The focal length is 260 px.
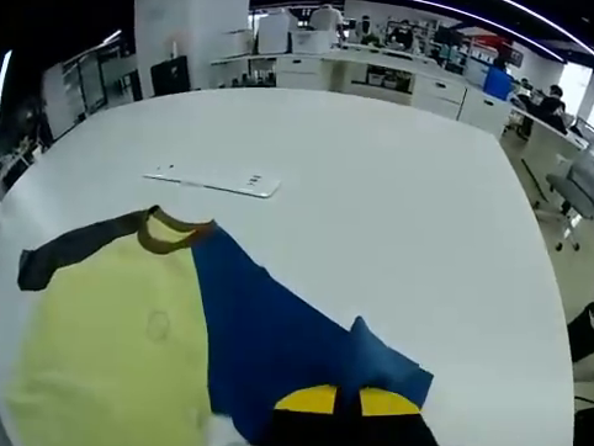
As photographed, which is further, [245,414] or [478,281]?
[478,281]

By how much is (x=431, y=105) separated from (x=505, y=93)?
673 millimetres

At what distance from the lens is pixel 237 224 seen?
327mm

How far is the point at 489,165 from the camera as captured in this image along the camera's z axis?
44.3 centimetres

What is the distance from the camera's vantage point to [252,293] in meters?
0.24

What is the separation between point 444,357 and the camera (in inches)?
7.22

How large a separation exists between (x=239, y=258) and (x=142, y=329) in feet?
0.42

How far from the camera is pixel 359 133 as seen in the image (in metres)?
0.52

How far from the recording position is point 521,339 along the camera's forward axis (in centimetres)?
17.9

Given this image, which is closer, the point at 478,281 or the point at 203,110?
the point at 478,281

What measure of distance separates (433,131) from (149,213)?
62.7cm

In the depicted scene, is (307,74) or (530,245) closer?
(530,245)

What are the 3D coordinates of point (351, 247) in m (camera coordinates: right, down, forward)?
(0.062, 0.027, 0.289)

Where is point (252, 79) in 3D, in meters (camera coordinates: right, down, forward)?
(-0.547, -1.587, 2.539)

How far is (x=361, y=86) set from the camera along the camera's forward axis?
12.892ft

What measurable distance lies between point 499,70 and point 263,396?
241.9 centimetres

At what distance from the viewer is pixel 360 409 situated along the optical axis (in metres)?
0.08

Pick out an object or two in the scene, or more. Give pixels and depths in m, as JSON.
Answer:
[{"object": "thin white strip", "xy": [212, 180], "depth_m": 0.407}, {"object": "blue sleeve", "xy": [280, 343], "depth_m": 0.200}]
